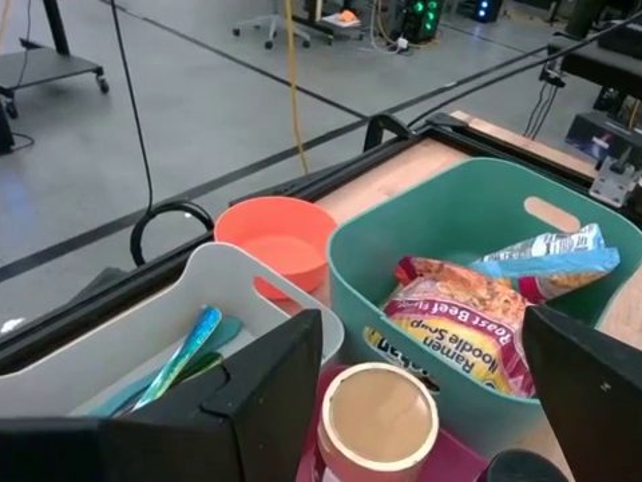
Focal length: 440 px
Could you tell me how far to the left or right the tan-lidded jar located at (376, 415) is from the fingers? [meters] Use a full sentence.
The left-right offset of the tan-lidded jar located at (376, 415) with respect to the end effector is 0.012 m left.
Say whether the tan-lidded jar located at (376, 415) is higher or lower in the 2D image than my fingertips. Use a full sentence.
The tan-lidded jar located at (376, 415) is lower in the 2D image.
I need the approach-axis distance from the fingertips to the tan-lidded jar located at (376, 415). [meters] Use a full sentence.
Along the gripper's pointing direction, the tan-lidded jar located at (376, 415) lies ahead of the fingertips by 0.080 m.
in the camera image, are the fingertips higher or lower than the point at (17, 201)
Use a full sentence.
The fingertips are lower in the camera image.
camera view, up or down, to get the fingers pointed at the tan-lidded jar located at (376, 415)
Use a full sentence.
From the wrist cam's viewpoint, getting the tool on the tan-lidded jar located at (376, 415) means going down.
